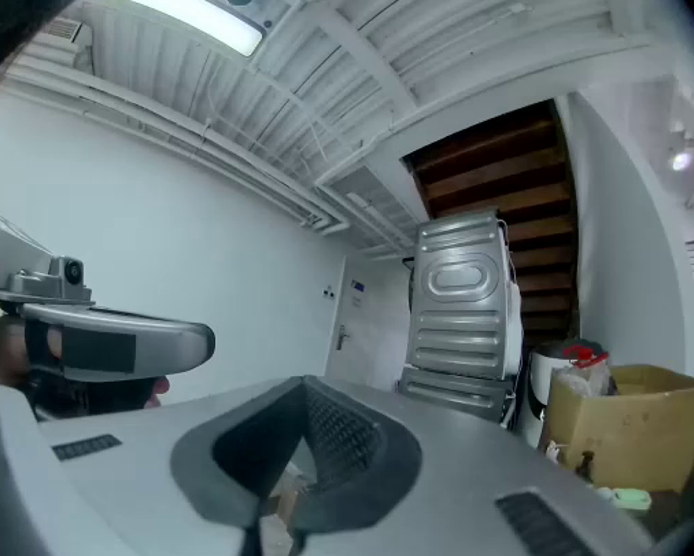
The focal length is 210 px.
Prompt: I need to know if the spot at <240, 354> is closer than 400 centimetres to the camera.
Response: Yes.

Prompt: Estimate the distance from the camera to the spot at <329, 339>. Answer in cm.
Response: 244

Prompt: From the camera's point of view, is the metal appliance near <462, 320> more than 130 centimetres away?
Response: No.

